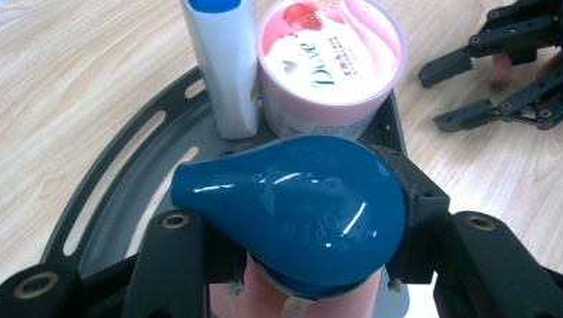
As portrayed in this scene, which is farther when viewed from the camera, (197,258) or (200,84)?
(200,84)

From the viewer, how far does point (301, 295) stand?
0.279 ft

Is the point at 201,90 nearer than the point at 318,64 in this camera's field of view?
No

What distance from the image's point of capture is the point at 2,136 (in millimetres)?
241

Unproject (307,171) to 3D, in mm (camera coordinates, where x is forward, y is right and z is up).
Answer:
(76, 6, -3)

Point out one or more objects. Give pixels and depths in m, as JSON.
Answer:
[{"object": "Dove tub", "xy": [331, 53], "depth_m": 0.193}, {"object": "pink bottle", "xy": [300, 313], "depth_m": 0.091}, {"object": "white tube", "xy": [221, 60], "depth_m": 0.147}]

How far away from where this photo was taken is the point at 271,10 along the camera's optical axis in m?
0.206

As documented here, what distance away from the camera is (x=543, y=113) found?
7.89 inches

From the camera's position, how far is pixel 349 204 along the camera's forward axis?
0.073 metres

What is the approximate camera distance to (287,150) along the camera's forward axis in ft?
0.264

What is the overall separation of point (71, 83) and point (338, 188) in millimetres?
279

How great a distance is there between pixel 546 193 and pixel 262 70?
240 millimetres

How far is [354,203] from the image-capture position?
0.073 meters

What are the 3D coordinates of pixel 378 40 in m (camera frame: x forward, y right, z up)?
(0.199, 0.063, 0.076)

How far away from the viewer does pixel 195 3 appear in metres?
0.122

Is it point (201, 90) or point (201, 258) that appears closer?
point (201, 258)

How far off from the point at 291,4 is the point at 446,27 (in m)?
0.184

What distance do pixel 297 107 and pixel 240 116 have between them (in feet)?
0.126
